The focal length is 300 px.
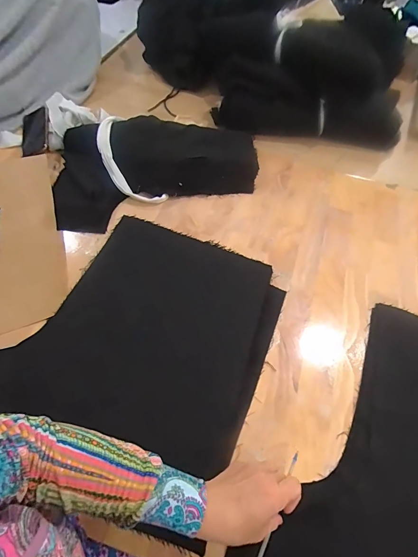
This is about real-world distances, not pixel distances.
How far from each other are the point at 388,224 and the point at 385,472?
1.560 ft

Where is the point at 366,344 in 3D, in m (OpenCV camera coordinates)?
(0.270, 0.113, 0.507)

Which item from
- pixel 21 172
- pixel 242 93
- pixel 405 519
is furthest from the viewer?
pixel 242 93

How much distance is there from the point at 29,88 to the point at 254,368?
0.89 m

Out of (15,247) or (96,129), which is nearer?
(15,247)

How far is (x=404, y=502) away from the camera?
369 millimetres

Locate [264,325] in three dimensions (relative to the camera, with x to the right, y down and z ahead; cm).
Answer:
(9.8, 8.1, 51.9)

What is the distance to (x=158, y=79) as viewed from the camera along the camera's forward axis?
0.91 m

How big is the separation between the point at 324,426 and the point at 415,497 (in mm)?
126

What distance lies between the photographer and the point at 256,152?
2.292 ft

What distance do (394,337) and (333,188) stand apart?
37.3cm

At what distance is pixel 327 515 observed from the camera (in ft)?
1.24

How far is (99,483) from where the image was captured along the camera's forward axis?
0.980 feet

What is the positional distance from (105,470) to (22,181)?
62.0cm

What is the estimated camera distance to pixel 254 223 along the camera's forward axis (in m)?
0.63

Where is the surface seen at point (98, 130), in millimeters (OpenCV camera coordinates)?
(-237, -321, 659)

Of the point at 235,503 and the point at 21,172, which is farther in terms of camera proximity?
the point at 21,172

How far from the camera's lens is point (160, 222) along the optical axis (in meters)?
0.62

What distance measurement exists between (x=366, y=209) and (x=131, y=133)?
0.55m

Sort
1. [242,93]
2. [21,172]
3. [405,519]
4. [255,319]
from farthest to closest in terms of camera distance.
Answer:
[242,93]
[21,172]
[255,319]
[405,519]

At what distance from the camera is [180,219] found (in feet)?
2.06

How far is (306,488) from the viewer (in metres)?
0.40

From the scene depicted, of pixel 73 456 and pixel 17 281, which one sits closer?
pixel 73 456
